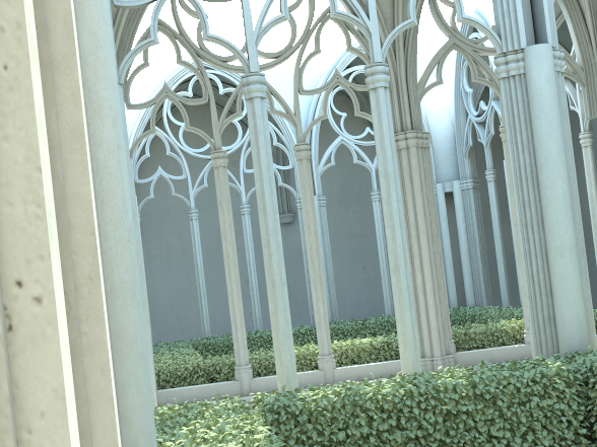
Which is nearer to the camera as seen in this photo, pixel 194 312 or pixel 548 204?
pixel 548 204

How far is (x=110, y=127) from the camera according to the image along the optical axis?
4.18m

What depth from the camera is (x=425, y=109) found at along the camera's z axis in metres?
23.6

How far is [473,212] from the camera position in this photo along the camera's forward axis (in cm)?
2226

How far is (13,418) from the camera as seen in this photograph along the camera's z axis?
42 centimetres

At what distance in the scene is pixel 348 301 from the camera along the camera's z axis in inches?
1049

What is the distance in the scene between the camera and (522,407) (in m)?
8.09

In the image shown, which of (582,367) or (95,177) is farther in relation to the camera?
(582,367)

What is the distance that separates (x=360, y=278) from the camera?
2678 cm

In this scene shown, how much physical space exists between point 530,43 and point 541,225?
1.96 m

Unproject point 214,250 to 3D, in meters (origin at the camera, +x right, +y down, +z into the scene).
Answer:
(-2.44, 0.80, 26.14)

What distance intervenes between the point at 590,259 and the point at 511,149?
17.0 meters

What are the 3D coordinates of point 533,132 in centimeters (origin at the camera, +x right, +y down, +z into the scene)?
(241, -93, 937)

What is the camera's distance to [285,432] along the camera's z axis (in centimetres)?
774

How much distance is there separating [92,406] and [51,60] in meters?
0.33

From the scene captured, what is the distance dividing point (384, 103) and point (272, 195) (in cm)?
148

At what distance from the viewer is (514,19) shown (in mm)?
9456

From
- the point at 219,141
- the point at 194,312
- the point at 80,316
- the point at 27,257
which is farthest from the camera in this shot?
the point at 194,312

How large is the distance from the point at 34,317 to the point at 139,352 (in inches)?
149

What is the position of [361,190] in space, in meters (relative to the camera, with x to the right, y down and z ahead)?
(1.89, -0.99, 27.02)

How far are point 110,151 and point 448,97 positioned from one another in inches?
806

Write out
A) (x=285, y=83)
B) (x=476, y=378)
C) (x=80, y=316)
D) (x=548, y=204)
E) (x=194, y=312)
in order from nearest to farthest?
1. (x=80, y=316)
2. (x=476, y=378)
3. (x=548, y=204)
4. (x=285, y=83)
5. (x=194, y=312)

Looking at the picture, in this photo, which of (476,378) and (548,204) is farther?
(548,204)
